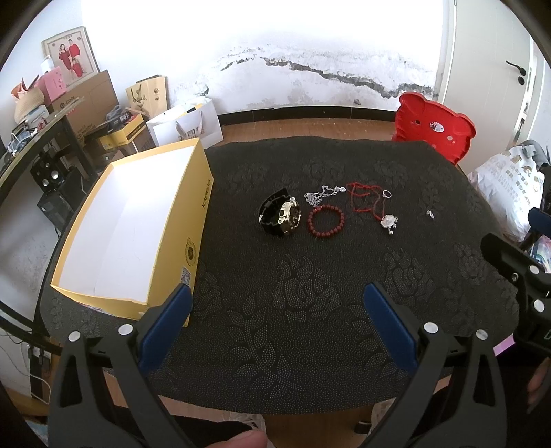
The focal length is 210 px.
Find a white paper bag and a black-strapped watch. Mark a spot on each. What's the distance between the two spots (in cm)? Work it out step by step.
White paper bag: pixel (194, 119), depth ≈ 111.7 cm
Black-strapped watch: pixel (280, 210), depth ≈ 31.6 cm
Offset across the image ≈ 81.0 cm
Depth offset = 111.7 - 31.6 = 80.1 cm
Total distance = √(offset across the image² + depth offset²) = √(81.0² + 80.1²) = 113.9 cm
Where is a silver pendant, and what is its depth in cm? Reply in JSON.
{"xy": [389, 221], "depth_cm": 32.8}
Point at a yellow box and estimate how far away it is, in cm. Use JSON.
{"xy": [133, 243], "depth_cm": 34.7}
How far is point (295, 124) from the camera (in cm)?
148.9
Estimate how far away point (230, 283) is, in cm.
29.5
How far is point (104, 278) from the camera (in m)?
0.30
